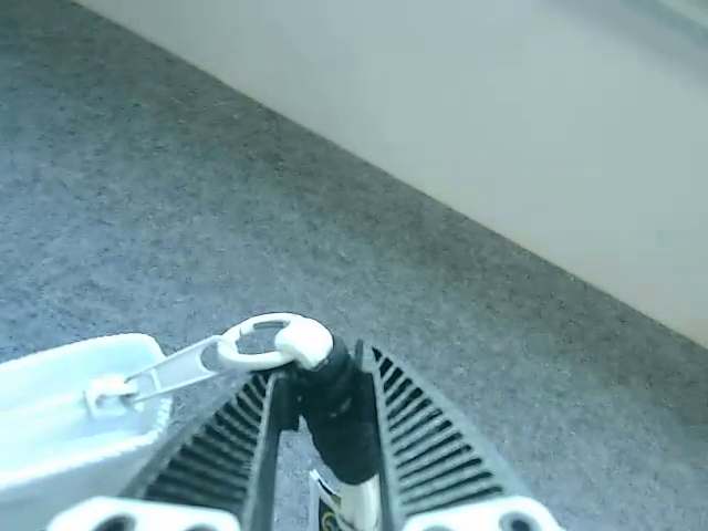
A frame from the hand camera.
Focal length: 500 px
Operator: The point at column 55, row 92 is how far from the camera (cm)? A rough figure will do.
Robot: 45 cm
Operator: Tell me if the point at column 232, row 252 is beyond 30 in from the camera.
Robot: no
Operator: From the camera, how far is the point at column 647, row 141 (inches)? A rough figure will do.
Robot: 18 in
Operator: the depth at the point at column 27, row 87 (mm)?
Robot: 445 mm
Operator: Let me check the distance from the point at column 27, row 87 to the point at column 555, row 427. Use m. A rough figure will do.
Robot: 0.54 m
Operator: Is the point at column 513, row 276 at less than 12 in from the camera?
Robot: no
